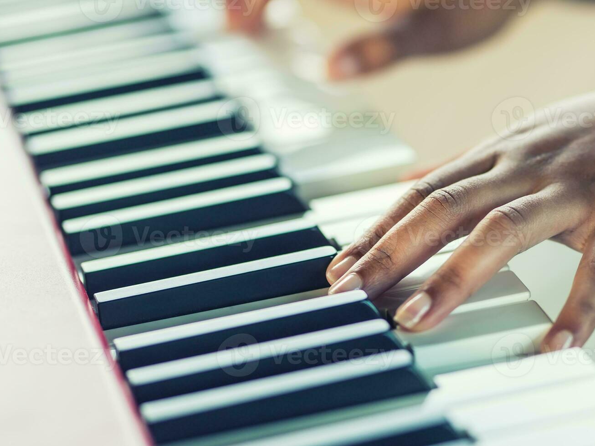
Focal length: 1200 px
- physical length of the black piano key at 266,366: 9 centimeters
